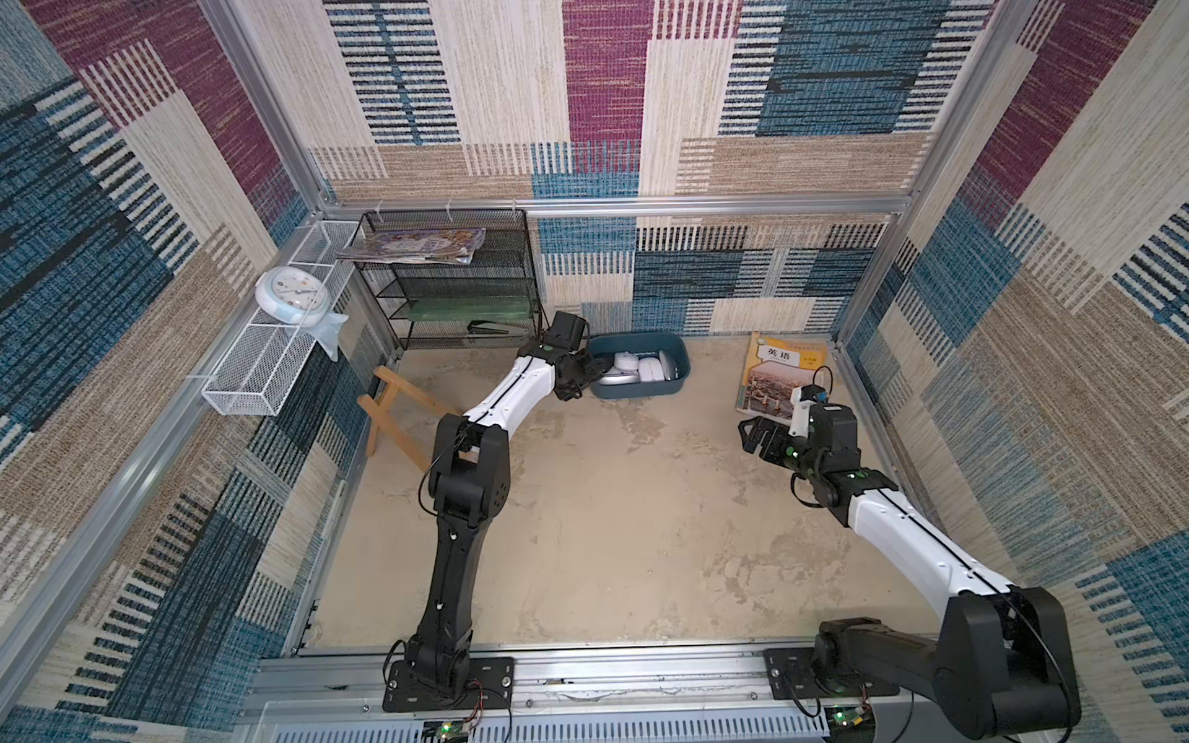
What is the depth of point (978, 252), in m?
0.82
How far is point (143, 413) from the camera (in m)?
0.58
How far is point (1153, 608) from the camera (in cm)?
57.3
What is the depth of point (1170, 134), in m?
0.54
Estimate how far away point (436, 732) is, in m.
0.72
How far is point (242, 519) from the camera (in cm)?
74.4
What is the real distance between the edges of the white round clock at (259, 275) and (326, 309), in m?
0.10
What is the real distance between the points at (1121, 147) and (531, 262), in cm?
92.4
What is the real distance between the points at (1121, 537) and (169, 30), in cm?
141.5
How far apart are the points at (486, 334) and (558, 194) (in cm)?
35.8
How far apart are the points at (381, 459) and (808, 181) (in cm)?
106.0
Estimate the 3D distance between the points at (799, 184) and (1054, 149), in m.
0.37
